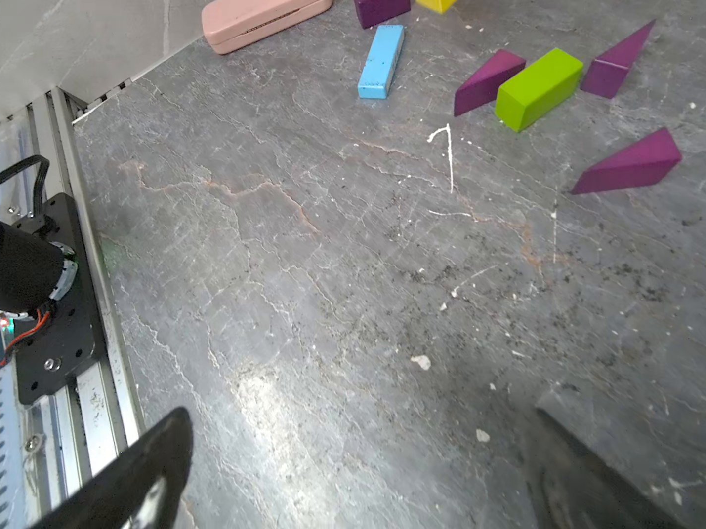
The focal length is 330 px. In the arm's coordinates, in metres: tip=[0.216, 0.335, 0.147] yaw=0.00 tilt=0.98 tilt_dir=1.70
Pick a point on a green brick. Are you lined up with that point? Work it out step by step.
Green brick: pixel (543, 86)
Going straight down, the gripper lands at: (404, 426)
Gap right in the picture ≈ 0.126 m
Gap up in the picture ≈ 0.222 m
Picture right, in the arm's axes = (cos(yaw), sin(yaw)) = (cos(0.00), sin(0.00)) = (1.000, 0.000)
Picture up, in the arm's axes = (-sin(yaw), cos(yaw)) = (0.000, 1.000)
Move = gap right × picture right + gap up × picture up = 0.126 × (1.000, 0.000) + 0.222 × (0.000, 1.000) = (0.126, 0.222) m
Goal = tip + move = (0.216, 0.335) + (0.126, 0.222) = (0.342, 0.557) m
Distance to move = √(0.126² + 0.222²) = 0.255 m
Lined up (within 0.02 m)? 0.255 ≥ 0.02, so no
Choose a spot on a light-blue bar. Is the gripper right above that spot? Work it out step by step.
Light-blue bar: pixel (388, 38)
Going straight down, the gripper lands at: (404, 426)
Gap right in the picture ≈ 0.004 m
Gap up in the picture ≈ 0.333 m
Picture right, in the arm's axes = (cos(yaw), sin(yaw)) = (cos(0.00), sin(0.00)) = (1.000, 0.000)
Picture up, in the arm's axes = (-sin(yaw), cos(yaw)) = (0.000, 1.000)
Move = gap right × picture right + gap up × picture up = 0.004 × (1.000, 0.000) + 0.333 × (0.000, 1.000) = (0.004, 0.333) m
Goal = tip + move = (0.216, 0.335) + (0.004, 0.333) = (0.220, 0.668) m
Distance to move = √(0.004² + 0.333²) = 0.333 m
Lined up (within 0.02 m)? 0.333 ≥ 0.02, so no
